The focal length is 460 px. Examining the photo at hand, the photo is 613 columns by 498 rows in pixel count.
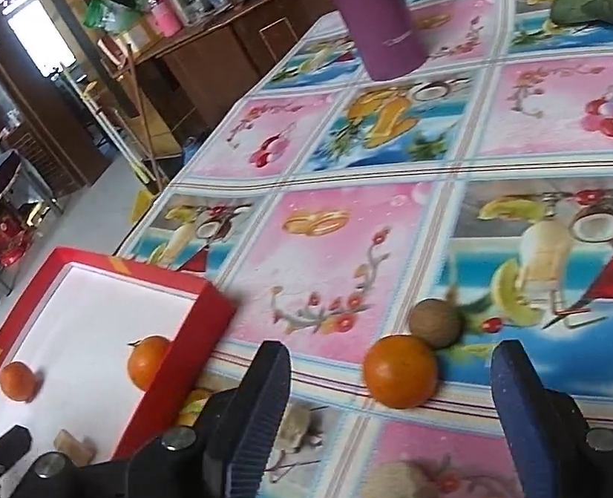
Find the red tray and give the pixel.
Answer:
(171, 335)

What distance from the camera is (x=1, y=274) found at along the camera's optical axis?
3329 mm

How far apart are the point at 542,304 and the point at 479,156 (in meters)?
0.123

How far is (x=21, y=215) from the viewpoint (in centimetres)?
372.4

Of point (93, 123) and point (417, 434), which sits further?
point (93, 123)

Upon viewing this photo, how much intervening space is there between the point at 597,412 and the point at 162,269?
0.269 metres

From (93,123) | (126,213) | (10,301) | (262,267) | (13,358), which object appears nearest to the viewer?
(262,267)

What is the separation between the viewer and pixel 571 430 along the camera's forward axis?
2.84 inches

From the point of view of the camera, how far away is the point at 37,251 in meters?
3.281

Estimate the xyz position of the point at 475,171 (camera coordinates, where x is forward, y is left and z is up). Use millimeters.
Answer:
(266, -103, 48)

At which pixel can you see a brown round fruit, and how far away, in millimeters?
[436, 323], 190 millimeters

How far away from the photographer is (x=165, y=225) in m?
0.411

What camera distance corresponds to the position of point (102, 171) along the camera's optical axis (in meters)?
3.681

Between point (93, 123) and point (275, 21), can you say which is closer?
point (275, 21)

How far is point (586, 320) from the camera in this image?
0.552ft

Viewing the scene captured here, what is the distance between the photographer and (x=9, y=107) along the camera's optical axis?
11.162ft

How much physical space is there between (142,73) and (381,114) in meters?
1.900

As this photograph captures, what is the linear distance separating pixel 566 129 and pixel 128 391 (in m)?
0.335

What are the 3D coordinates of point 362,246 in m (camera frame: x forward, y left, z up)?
(0.274, -0.034, 0.001)

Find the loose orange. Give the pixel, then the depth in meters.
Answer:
[399,369], 0.176 meters
